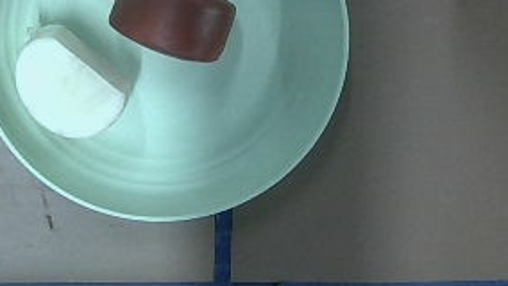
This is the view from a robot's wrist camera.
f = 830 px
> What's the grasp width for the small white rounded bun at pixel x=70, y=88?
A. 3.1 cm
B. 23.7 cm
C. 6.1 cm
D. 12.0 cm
C
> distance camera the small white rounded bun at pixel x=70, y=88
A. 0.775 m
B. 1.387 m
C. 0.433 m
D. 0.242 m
C
